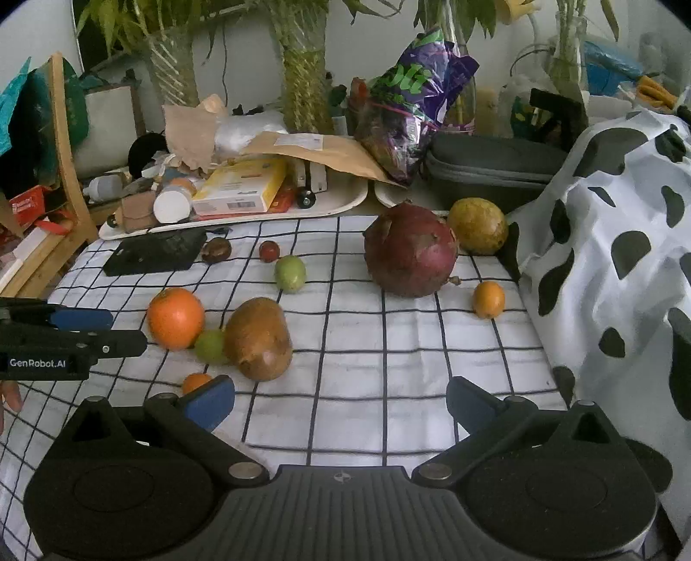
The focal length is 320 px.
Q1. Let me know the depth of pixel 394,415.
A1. 7.9 inches

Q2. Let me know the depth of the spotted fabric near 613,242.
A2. 7.7 inches

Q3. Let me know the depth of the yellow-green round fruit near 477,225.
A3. 11.2 inches

